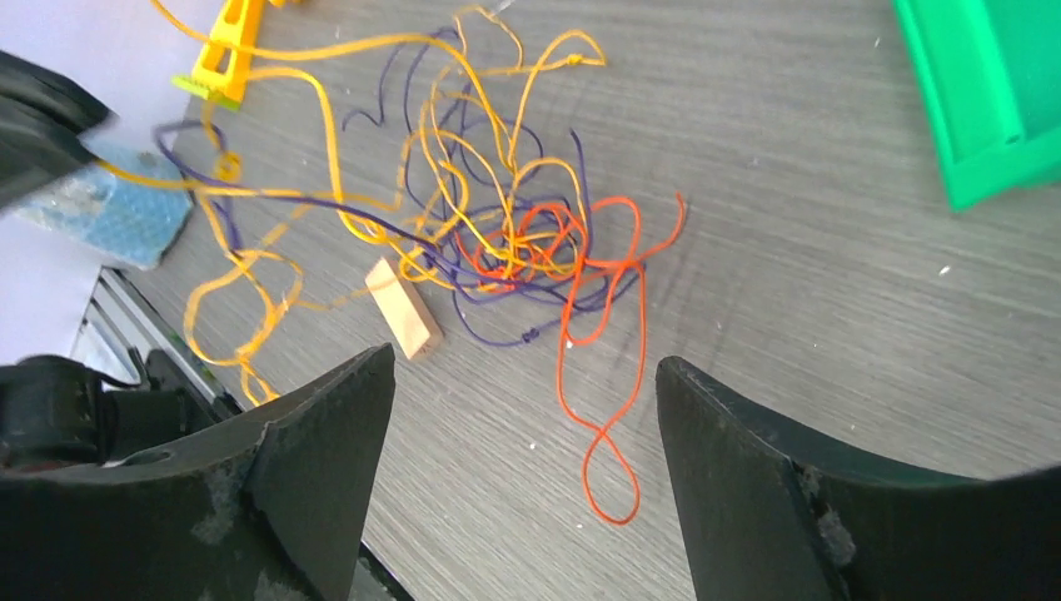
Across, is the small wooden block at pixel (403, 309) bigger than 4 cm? no
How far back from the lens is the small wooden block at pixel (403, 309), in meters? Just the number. 0.360
